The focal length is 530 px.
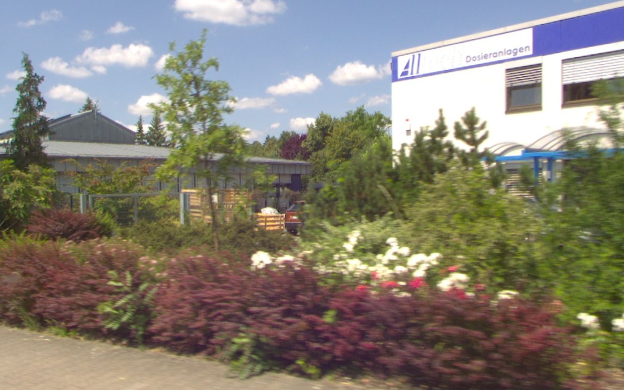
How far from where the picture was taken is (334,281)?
4528mm

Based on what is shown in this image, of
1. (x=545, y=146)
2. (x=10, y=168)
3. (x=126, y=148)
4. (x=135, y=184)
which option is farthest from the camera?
(x=126, y=148)

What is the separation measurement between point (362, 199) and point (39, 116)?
1630 centimetres

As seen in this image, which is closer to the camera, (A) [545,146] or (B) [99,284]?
(B) [99,284]

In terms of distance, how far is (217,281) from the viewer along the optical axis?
197 inches

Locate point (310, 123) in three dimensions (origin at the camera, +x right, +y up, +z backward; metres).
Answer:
(-0.17, 5.82, -45.56)

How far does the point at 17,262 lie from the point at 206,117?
10.9 feet

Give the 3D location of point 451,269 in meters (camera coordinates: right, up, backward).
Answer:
(1.47, -0.76, -5.69)

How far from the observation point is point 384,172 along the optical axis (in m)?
8.08

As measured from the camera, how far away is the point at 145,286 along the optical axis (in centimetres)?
554

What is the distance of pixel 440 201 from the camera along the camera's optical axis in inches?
270

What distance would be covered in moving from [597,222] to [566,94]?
35.1 ft

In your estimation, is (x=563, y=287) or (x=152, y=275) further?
(x=563, y=287)

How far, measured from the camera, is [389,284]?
500cm

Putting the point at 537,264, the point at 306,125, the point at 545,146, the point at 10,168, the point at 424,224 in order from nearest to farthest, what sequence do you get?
1. the point at 537,264
2. the point at 424,224
3. the point at 545,146
4. the point at 10,168
5. the point at 306,125

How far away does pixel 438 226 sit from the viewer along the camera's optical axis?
21.1 feet

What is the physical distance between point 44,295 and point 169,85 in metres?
3.56

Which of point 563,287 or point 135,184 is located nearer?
point 563,287

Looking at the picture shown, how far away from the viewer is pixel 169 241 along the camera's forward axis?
10.3m

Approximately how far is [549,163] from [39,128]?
1774cm

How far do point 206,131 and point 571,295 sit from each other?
5.33 metres

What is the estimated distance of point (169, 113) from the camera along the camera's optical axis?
7.95m

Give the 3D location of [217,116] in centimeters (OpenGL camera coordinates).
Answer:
(-150, 119, -834)
